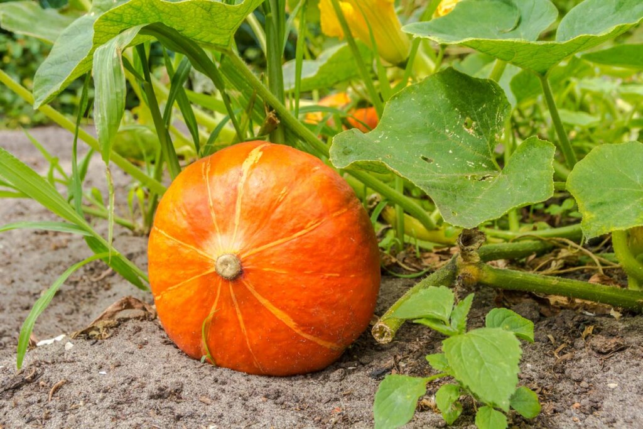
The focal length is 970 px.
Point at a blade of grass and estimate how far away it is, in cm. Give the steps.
Location: (44, 304)
Edge pixels: (16, 363), (98, 253)
Size in the image = √((98 − 16)² + (363 − 253)²) = 137 px
Physical size ≈ 11.6 cm
Distance from the camera = focal length × physical size ÷ size in the image = 970 × 11.6 ÷ 137 = 82.1 cm
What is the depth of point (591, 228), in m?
0.71
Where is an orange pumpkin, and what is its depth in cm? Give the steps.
Location: (264, 261)
Edge pixels: (183, 172), (343, 350)
Size in the image = √((343 − 183)² + (350 − 172)²) = 239 px
Physical size ≈ 20.1 cm
Distance from the camera = focal length × physical size ÷ size in the image = 970 × 20.1 ÷ 239 = 81.6 cm
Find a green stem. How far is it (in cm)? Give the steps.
Location: (323, 146)
Edge pixels: (226, 52), (434, 228)
Size in the image = √((434 − 226)² + (228 − 52)²) = 272 px
Physical size ≈ 24.6 cm
Distance from the camera = focal length × physical size ÷ size in the image = 970 × 24.6 ÷ 272 = 87.7 cm
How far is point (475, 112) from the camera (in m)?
0.84
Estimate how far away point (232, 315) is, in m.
0.81
